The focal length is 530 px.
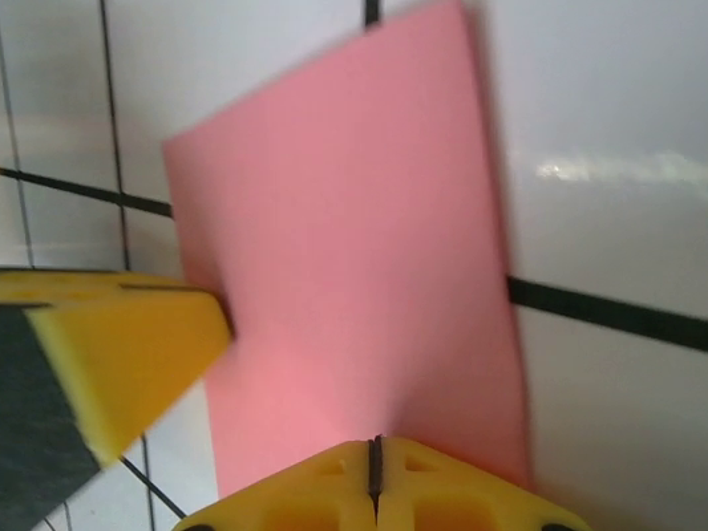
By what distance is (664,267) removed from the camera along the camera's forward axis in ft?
0.200

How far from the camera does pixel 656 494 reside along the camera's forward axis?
66 mm

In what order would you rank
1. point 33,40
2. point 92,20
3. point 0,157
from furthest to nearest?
point 0,157
point 33,40
point 92,20

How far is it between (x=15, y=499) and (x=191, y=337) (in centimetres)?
4.6

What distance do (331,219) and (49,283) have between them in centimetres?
7.9

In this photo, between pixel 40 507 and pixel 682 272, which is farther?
pixel 40 507

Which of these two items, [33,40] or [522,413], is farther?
[33,40]

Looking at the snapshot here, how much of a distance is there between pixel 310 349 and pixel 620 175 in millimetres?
69

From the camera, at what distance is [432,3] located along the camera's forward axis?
76 millimetres

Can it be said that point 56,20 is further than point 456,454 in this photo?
Yes

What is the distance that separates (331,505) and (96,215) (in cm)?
14.3

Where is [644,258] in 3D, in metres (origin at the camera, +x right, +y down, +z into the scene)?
(0.035, -0.001, 0.062)

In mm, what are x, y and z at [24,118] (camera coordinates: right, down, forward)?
(-129, -58, 208)

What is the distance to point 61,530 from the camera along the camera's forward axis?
28.4cm

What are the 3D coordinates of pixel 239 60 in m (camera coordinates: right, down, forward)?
(-0.023, -0.042, 0.109)

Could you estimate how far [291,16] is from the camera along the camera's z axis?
9.7 centimetres

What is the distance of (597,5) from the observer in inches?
2.42

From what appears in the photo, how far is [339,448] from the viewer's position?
0.085 meters

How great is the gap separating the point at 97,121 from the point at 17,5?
0.071 meters

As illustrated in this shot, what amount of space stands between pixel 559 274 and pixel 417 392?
34mm

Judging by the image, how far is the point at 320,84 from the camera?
3.72 inches

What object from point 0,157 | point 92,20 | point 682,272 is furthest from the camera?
point 0,157

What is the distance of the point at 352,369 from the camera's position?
10.1 cm
